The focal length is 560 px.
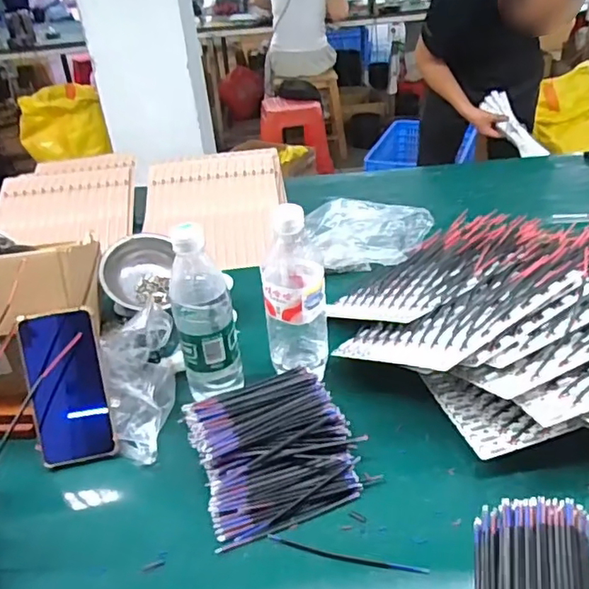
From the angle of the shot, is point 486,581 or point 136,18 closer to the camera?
point 486,581

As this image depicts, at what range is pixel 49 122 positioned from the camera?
2094 mm

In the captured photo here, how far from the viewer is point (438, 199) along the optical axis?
4.070 ft

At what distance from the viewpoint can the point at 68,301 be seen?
0.60 m

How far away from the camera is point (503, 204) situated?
1.25m

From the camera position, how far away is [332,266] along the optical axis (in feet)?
2.75

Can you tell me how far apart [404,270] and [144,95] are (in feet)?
5.30

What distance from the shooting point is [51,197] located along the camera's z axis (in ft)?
3.41

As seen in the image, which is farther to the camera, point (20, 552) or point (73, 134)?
point (73, 134)

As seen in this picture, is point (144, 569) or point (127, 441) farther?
point (127, 441)

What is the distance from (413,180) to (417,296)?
600 mm

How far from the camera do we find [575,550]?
0.848 feet

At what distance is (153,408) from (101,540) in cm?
14.4

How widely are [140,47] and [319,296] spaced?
1.69 metres

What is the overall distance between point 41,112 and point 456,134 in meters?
1.50

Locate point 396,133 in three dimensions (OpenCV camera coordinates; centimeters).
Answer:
(46.2, -72.7, 253.0)

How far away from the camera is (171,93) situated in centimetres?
203.6

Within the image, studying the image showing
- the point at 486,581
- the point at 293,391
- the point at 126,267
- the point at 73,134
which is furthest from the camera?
the point at 73,134

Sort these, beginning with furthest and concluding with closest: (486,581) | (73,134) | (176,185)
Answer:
(73,134) > (176,185) > (486,581)

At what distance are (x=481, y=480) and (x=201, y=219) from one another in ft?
2.12

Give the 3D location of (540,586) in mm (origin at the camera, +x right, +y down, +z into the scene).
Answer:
(110, 131, 251)

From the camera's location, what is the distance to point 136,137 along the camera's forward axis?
2.10 metres

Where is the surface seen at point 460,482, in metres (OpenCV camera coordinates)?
(0.163, 0.184, 0.549)
